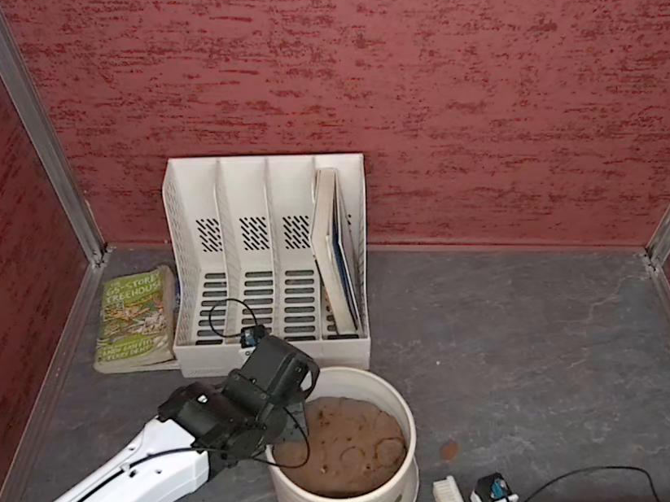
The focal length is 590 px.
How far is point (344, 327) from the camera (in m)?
1.083
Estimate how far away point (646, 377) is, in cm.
104.7
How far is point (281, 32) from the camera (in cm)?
91.3
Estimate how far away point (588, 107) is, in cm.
101.8
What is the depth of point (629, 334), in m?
1.106
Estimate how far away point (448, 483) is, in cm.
79.1
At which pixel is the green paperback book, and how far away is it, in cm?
(134, 333), 104.8 cm
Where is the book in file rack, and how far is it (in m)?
(338, 235), 0.906 m
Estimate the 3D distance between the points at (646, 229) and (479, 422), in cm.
59.2
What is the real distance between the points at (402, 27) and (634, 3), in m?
0.345
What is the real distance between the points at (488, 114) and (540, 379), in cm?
47.6
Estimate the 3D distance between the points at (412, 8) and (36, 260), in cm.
77.0
